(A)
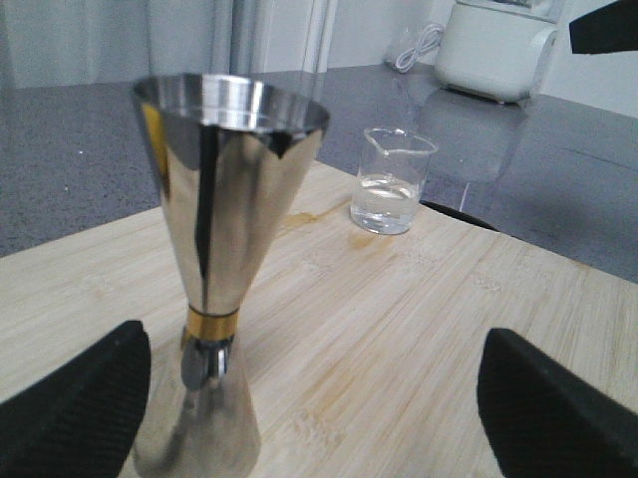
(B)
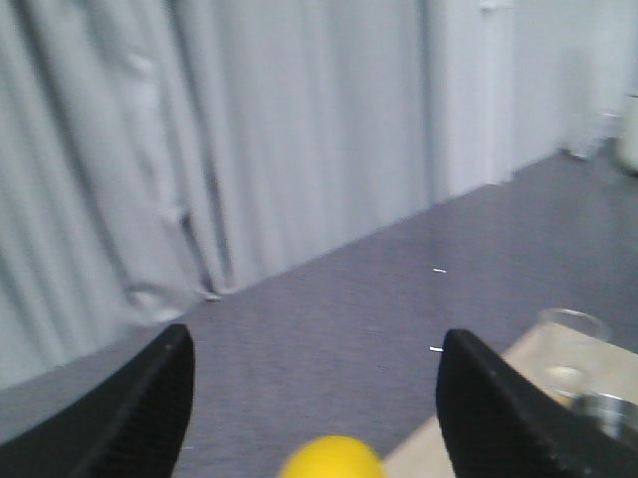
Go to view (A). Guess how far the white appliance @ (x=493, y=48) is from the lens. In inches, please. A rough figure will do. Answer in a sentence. Looking through the camera, the white appliance @ (x=493, y=48) is about 37 in away.
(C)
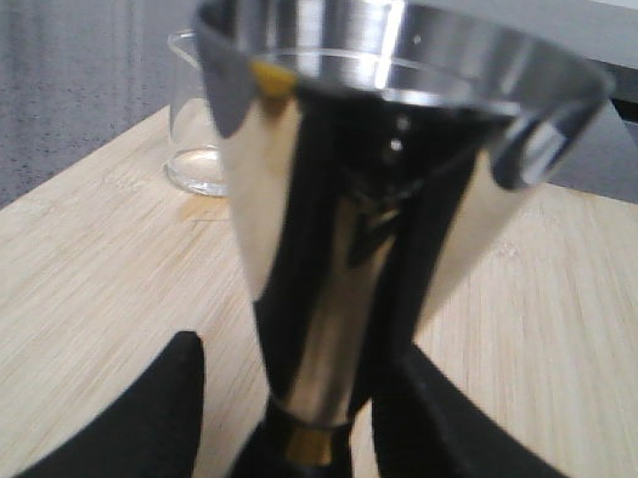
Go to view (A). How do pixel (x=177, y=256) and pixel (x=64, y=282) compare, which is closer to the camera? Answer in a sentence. Out of pixel (x=177, y=256) and pixel (x=64, y=282), closest to the camera is pixel (x=177, y=256).
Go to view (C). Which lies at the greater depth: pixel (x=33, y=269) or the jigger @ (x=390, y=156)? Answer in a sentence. Of pixel (x=33, y=269) and the jigger @ (x=390, y=156), the camera is farther from pixel (x=33, y=269).
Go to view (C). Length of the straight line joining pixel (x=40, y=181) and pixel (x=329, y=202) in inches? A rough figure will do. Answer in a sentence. In the real scene, pixel (x=40, y=181) and pixel (x=329, y=202) are separated by 10 in, point to point.
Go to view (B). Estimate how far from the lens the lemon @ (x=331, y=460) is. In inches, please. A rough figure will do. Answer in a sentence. The distance from the camera to the lemon @ (x=331, y=460) comes out to 12 in.
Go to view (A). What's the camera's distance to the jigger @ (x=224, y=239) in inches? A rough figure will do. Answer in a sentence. The jigger @ (x=224, y=239) has a depth from the camera of 5 in.
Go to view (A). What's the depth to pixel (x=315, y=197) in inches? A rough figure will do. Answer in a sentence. Pixel (x=315, y=197) has a depth from the camera of 15 in.
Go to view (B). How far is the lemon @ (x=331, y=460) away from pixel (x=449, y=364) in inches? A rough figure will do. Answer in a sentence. The vector from the lemon @ (x=331, y=460) to pixel (x=449, y=364) has a length of 9 in.
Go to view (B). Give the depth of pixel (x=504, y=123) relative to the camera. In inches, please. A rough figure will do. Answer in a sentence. Pixel (x=504, y=123) is at a depth of 40 in.
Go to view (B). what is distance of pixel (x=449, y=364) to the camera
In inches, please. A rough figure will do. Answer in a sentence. Looking through the camera, pixel (x=449, y=364) is about 4 in away.
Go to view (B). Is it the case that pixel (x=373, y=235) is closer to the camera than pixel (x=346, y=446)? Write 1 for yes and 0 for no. 0
